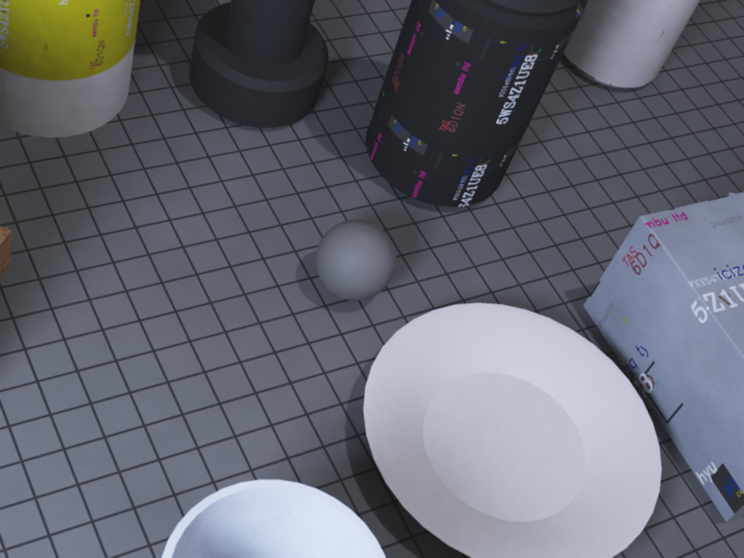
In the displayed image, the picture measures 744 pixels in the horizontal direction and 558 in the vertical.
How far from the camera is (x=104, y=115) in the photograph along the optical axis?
2.055 ft

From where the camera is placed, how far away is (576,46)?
74.6 centimetres

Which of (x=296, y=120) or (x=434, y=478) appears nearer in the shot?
(x=434, y=478)

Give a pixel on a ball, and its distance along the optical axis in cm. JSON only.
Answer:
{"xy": [355, 260], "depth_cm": 56.9}

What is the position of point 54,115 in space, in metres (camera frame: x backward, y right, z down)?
(-0.605, -0.161, -0.083)

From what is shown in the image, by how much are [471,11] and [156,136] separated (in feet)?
0.613

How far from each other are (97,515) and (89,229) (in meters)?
0.154

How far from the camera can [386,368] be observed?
21.94 inches

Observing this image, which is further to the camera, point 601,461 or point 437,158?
point 437,158

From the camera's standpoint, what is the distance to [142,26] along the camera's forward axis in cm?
68.6

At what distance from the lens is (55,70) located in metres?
0.582

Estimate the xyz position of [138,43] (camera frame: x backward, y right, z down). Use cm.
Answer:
(-67.7, -13.2, -13.3)

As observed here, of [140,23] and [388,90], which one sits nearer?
[388,90]

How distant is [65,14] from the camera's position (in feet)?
1.825

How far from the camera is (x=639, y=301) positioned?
0.593m

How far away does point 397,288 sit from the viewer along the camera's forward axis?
611 mm

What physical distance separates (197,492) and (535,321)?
0.191 m

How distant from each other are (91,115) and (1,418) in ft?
0.588
